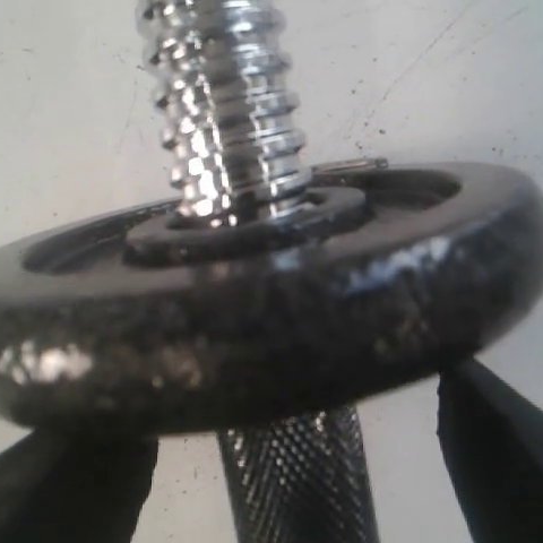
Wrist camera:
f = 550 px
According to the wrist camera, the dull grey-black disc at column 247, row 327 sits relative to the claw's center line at 5 cm up.
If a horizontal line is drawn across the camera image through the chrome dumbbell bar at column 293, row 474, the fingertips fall above it.
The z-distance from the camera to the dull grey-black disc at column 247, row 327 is 5 cm.
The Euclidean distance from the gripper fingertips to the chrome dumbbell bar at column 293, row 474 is 3 cm.
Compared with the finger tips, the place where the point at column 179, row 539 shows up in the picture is lower.
